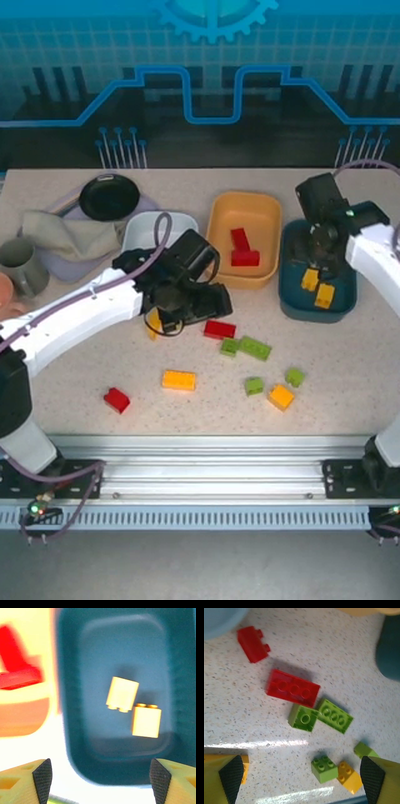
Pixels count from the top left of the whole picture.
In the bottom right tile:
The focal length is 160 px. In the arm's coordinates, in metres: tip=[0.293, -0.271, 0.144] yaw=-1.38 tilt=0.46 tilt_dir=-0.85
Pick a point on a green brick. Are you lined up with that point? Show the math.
Green brick: pixel (303, 717)
Spot straight below the gripper: (263, 709)
Gap right in the image ≈ 0.048 m
Gap up in the image ≈ -0.011 m
Image right, in the arm's axes = (cos(yaw), sin(yaw)) = (cos(-1.38), sin(-1.38)) = (0.190, -0.982)
Image up, in the arm's axes = (-sin(yaw), cos(yaw)) = (0.982, 0.190)
Move = gap right * image right + gap up * image up = 0.048 * (0.190, -0.982) + (-0.011) * (0.982, 0.190) = (-0.002, -0.049) m
Goal = tip + move = (0.293, -0.271) + (-0.002, -0.049) = (0.291, -0.320) m
Length of the move = sqrt((-0.002)^2 + (-0.049)^2) = 0.049 m
Lined up (within 0.02 m)? 0.049 >= 0.02, so no
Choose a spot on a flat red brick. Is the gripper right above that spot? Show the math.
Flat red brick: pixel (293, 689)
Spot straight below the gripper: (263, 709)
Gap right in the image ≈ 0.034 m
Gap up in the image ≈ 0.028 m
Image right, in the arm's axes = (cos(yaw), sin(yaw)) = (cos(-1.38), sin(-1.38)) = (0.190, -0.982)
Image up, in the arm's axes = (-sin(yaw), cos(yaw)) = (0.982, 0.190)
Move = gap right * image right + gap up * image up = 0.034 * (0.190, -0.982) + 0.028 * (0.982, 0.190) = (0.034, -0.028) m
Goal = tip + move = (0.293, -0.271) + (0.034, -0.028) = (0.327, -0.299) m
Length of the move = sqrt(0.034^2 + (-0.028)^2) = 0.044 m
Lined up (within 0.02 m)? 0.044 >= 0.02, so no
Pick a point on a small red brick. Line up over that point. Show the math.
Small red brick: pixel (252, 643)
Spot straight below the gripper: (263, 709)
Gap right in the image ≈ -0.014 m
Gap up in the image ≈ 0.076 m
Image right, in the arm's axes = (cos(yaw), sin(yaw)) = (cos(-1.38), sin(-1.38)) = (0.190, -0.982)
Image up, in the arm's axes = (-sin(yaw), cos(yaw)) = (0.982, 0.190)
Move = gap right * image right + gap up * image up = -0.014 * (0.190, -0.982) + 0.076 * (0.982, 0.190) = (0.072, 0.028) m
Goal = tip + move = (0.293, -0.271) + (0.072, 0.028) = (0.365, -0.243) m
Length of the move = sqrt(0.072^2 + 0.028^2) = 0.077 m
Lined up before moving (within 0.02 m)? 0.077 >= 0.02, so no
